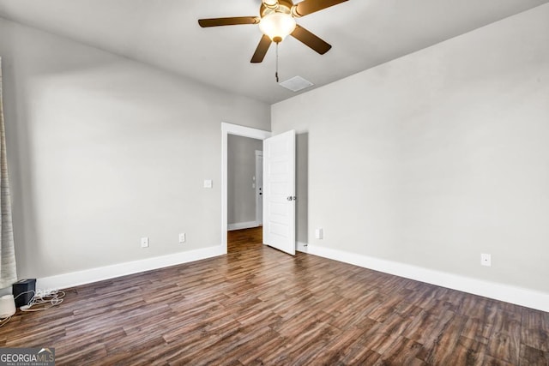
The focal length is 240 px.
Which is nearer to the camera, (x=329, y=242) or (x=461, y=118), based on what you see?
(x=461, y=118)

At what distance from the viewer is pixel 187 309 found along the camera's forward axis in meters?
2.24

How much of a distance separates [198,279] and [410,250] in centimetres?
256

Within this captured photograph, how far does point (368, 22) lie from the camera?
7.79 feet

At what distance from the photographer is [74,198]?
2.68 metres

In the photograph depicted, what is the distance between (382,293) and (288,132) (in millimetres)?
2612

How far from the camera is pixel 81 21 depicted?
236 centimetres

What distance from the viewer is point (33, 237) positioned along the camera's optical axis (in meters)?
2.46

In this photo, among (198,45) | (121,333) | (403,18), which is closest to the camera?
(121,333)

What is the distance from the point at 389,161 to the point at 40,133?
3926 millimetres

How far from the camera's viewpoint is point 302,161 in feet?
13.8

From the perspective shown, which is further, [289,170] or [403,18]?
[289,170]

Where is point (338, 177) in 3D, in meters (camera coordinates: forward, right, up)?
(3.68, 0.96, 0.09)

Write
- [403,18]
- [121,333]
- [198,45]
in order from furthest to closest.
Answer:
[198,45], [403,18], [121,333]

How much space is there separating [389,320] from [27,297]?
3.28 metres

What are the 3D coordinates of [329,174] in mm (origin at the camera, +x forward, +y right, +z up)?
(3791, 856, 133)

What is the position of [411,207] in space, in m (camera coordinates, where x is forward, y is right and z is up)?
(2.95, 1.65, -0.29)

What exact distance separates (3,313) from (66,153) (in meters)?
1.53

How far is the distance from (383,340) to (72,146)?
11.5 ft

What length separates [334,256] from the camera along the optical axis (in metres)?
3.68

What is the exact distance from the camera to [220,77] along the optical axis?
3557mm

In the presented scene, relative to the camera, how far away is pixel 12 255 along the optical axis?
2.26 meters

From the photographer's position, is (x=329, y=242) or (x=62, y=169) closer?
(x=62, y=169)
